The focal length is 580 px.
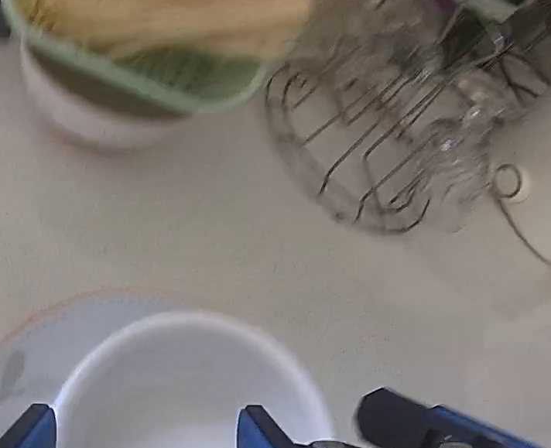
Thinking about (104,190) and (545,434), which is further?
(545,434)

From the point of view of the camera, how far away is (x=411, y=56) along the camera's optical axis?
41.5cm

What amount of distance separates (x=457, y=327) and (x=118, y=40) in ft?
1.085

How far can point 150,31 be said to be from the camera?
265 millimetres

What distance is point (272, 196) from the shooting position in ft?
1.295

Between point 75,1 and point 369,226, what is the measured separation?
0.268m

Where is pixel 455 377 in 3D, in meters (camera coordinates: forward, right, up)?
(0.416, 0.140, -0.111)

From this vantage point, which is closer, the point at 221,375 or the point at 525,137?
the point at 221,375

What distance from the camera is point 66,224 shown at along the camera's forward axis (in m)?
0.299

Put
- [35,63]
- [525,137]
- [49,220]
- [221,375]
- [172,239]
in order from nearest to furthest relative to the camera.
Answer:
1. [221,375]
2. [35,63]
3. [49,220]
4. [172,239]
5. [525,137]

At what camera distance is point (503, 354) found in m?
0.469

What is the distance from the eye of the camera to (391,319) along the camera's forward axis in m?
0.404

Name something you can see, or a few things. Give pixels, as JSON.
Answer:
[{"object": "white bowl", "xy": [171, 416]}, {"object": "wire rack", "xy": [404, 129]}]

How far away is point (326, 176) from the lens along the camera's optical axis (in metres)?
0.435

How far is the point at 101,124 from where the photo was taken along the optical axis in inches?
10.98

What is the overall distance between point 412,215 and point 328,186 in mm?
90

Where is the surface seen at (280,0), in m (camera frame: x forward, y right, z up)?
(0.262, 0.006, 0.105)

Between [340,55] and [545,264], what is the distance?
34.6cm
